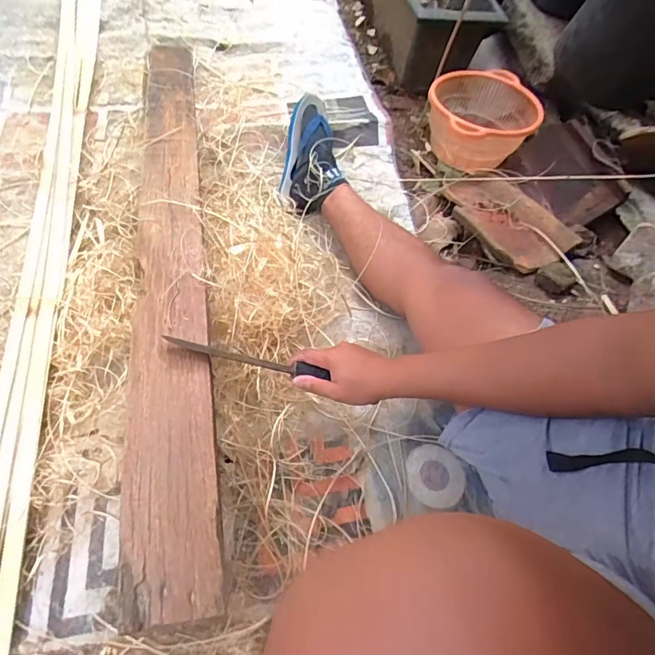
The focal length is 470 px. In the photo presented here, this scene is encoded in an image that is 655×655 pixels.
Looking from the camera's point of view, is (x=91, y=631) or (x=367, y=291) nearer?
(x=91, y=631)

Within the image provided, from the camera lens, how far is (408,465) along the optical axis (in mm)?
687

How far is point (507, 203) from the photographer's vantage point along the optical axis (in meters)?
1.024

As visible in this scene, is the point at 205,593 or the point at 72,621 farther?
the point at 72,621

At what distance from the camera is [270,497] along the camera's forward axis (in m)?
0.604

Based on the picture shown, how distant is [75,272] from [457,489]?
704 mm

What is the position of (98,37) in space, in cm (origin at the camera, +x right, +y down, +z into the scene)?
(-60.6, -76.4, 118.8)

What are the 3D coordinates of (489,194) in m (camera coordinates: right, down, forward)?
(0.351, -0.292, 1.045)

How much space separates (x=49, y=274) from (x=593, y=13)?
114.3 centimetres

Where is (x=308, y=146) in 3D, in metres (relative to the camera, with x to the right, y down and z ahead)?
(-0.043, -0.395, 1.014)

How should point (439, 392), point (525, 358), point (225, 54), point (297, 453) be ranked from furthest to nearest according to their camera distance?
point (225, 54) → point (297, 453) → point (439, 392) → point (525, 358)

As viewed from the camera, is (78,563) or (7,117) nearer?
(78,563)

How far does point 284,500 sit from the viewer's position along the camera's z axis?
609 millimetres

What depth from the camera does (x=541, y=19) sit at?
3.651 ft

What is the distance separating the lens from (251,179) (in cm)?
99.9

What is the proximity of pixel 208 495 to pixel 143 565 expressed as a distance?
0.090 m

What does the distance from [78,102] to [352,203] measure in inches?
27.56

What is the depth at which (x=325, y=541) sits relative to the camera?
594mm

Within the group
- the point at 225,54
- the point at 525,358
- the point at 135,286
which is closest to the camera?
the point at 525,358

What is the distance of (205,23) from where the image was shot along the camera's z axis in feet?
4.206

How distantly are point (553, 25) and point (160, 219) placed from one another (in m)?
1.008

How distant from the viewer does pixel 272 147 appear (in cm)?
105.6

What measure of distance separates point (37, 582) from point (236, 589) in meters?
0.240
